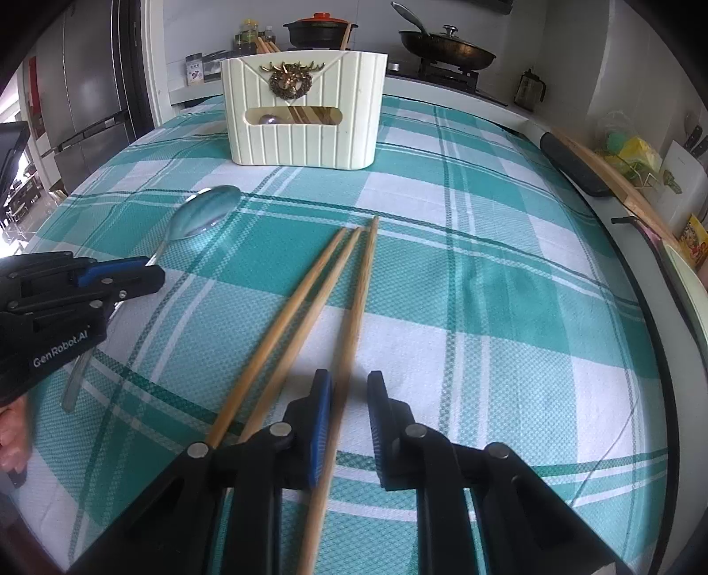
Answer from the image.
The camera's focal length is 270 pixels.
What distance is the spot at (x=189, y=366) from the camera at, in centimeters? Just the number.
12.4
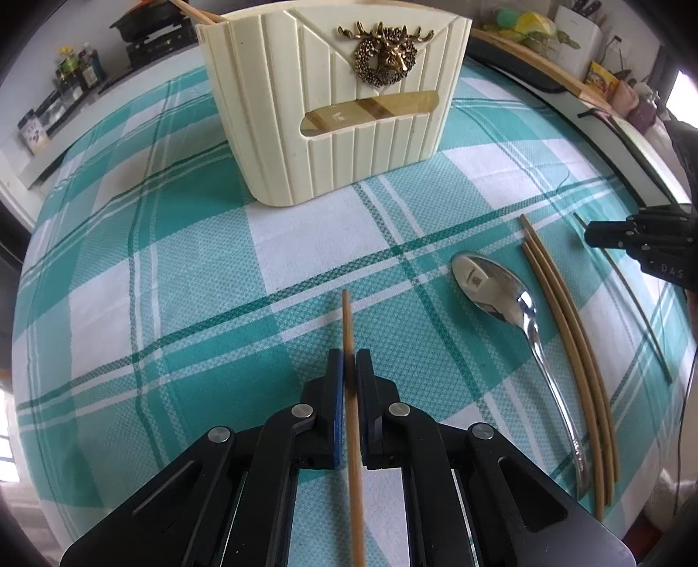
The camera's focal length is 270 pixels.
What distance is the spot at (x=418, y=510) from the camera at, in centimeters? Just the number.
4.3
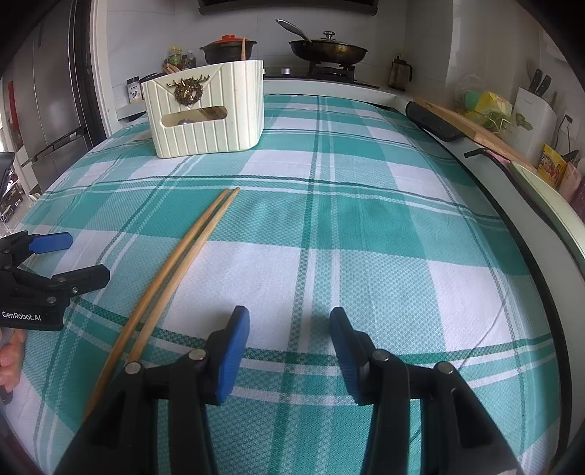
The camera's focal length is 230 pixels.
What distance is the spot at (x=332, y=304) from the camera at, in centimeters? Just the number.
13.2
